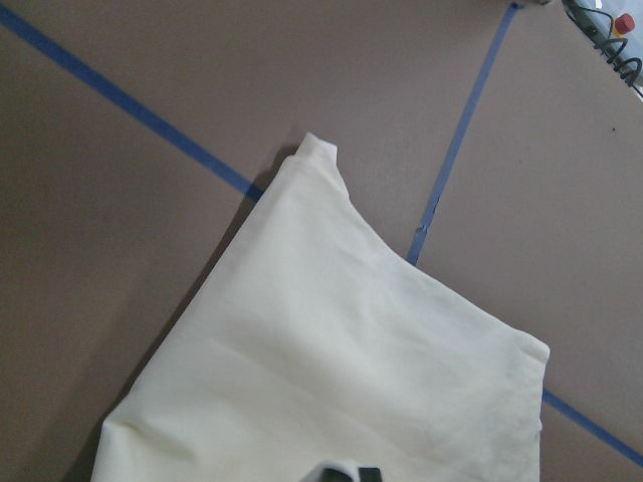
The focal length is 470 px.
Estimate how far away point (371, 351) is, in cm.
33.2
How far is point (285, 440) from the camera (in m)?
0.292
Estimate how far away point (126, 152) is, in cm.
28.4
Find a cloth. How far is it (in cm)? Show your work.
Location: (315, 350)
Endpoints: (320, 140), (320, 462)
Apparent size = 462 − 140 = 322 px
Actual size ≈ 22.1 cm
Distance from the camera = focal length × actual size / apparent size = 470 × 22.1 / 322 = 32.3 cm
